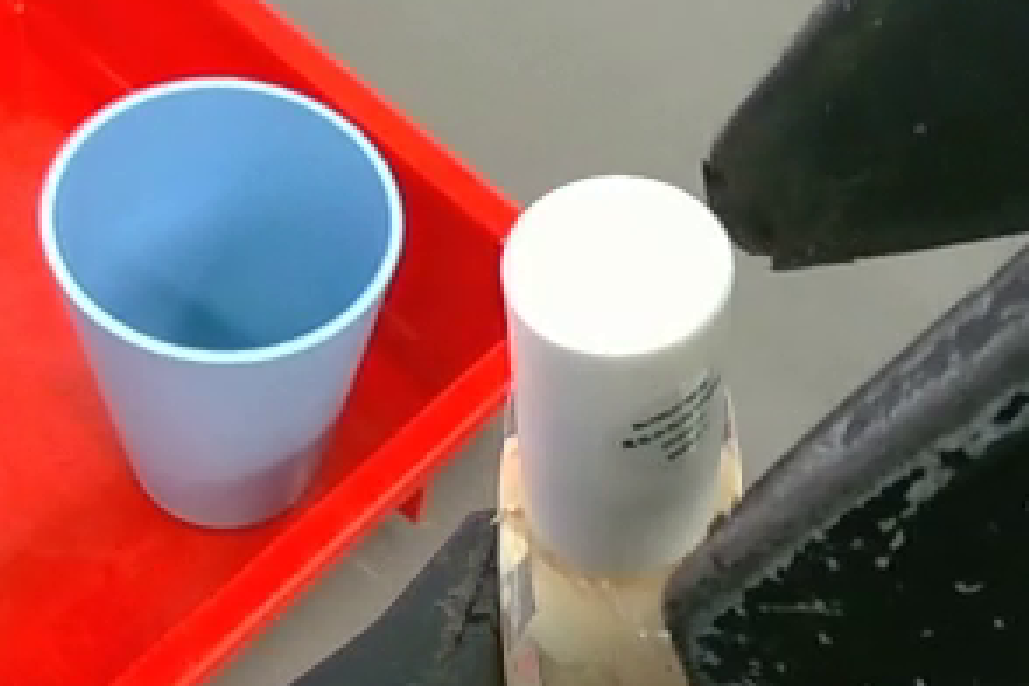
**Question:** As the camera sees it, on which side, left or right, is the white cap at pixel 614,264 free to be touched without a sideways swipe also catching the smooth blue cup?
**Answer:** right

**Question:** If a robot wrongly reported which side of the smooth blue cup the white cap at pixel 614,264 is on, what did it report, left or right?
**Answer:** left

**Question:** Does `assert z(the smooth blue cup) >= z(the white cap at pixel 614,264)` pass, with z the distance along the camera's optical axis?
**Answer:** yes

